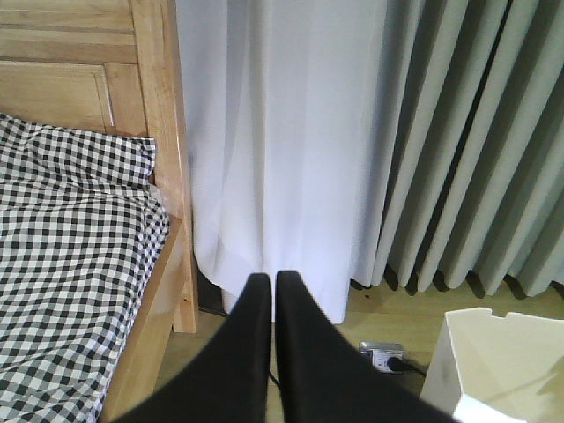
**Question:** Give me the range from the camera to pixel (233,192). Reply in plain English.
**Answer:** About 40.1 in from the camera.

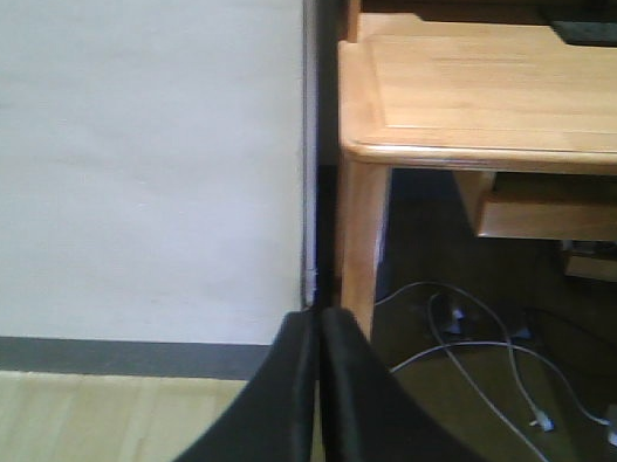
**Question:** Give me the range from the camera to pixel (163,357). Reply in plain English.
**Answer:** About 46.7 in from the camera.

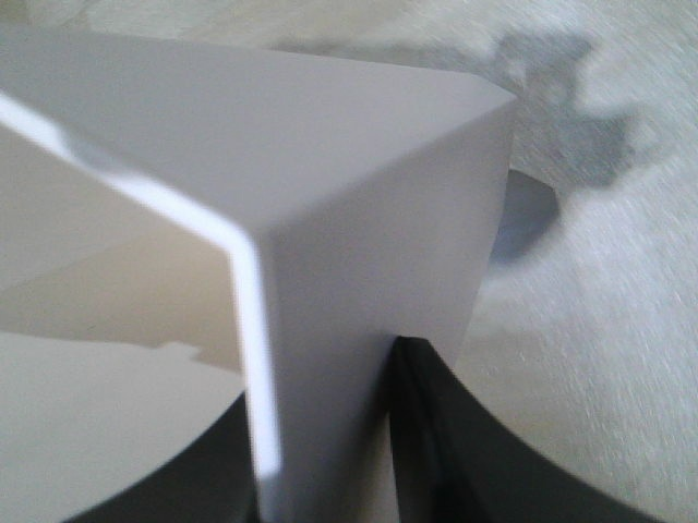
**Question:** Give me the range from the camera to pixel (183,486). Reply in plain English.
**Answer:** About 2.7 in from the camera.

